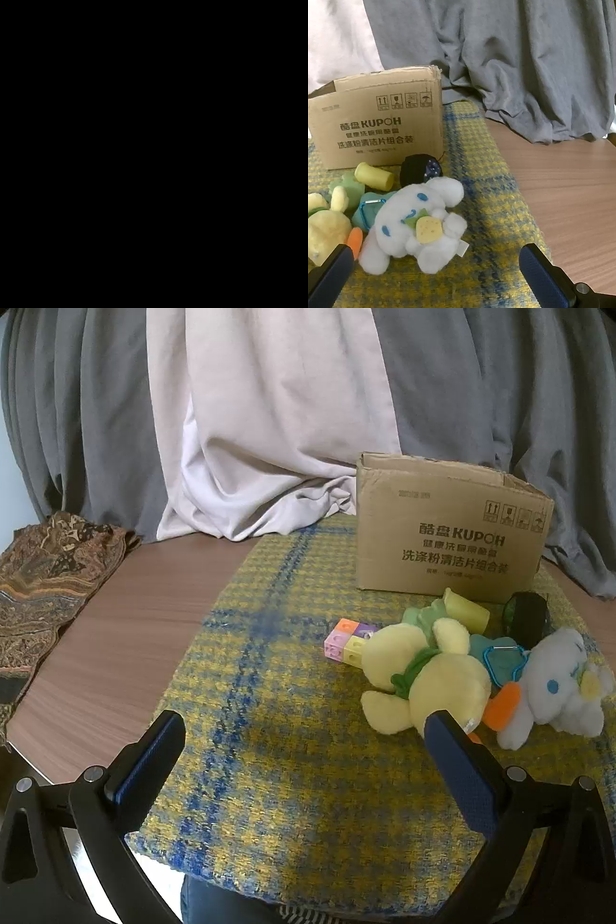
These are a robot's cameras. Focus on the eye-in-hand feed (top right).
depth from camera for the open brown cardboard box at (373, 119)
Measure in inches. It's about 11.0in away.
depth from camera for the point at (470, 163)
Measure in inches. It's about 13.8in away.
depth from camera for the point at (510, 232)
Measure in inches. It's about 9.2in away.
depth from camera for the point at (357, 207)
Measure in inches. It's about 9.8in away.
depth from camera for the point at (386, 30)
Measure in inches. It's about 17.0in away.
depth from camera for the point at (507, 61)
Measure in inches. It's about 19.9in away.
